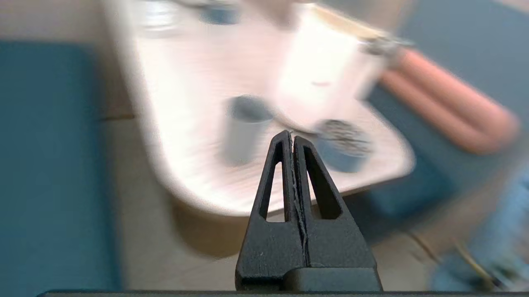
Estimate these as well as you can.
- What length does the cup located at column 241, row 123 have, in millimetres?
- 128 mm or so.
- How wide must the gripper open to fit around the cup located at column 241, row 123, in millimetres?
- That'd be about 65 mm.
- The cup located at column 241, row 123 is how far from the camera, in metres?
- About 0.445 m from the camera.
